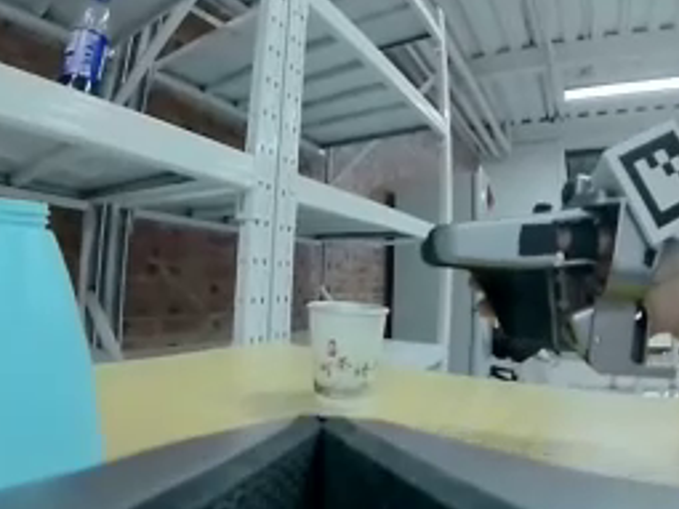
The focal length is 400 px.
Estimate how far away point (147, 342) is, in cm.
113.0
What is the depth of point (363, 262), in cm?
232.7
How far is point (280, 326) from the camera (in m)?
0.649
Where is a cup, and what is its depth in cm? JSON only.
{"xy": [344, 347], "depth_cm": 34.2}
